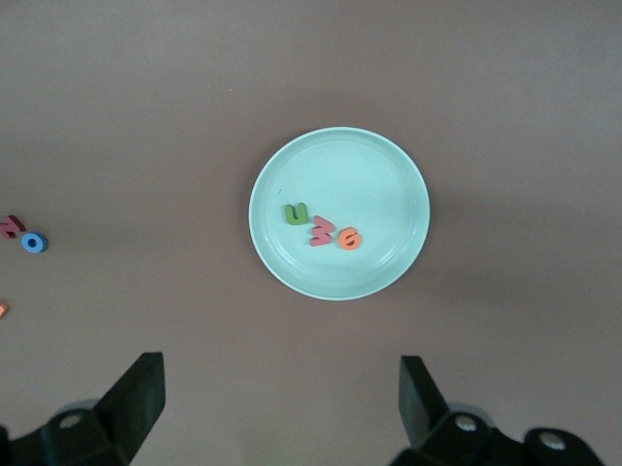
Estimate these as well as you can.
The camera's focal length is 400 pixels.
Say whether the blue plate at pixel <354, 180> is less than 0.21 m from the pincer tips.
no
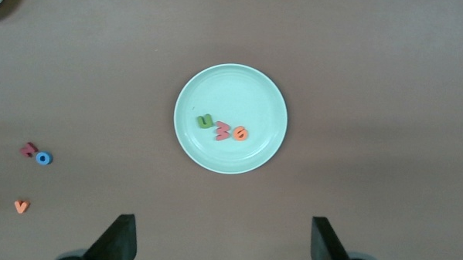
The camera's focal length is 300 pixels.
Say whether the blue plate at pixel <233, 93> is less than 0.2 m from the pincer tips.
no
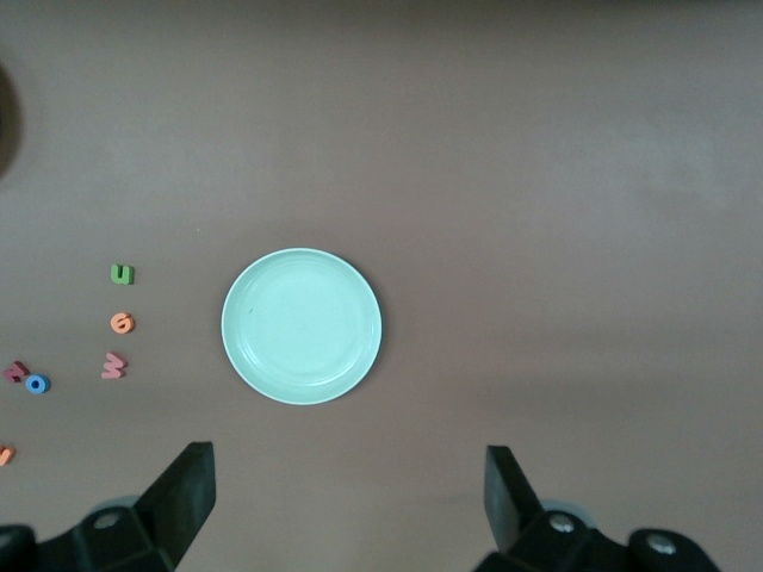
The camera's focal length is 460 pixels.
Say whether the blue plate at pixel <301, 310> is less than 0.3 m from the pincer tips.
no
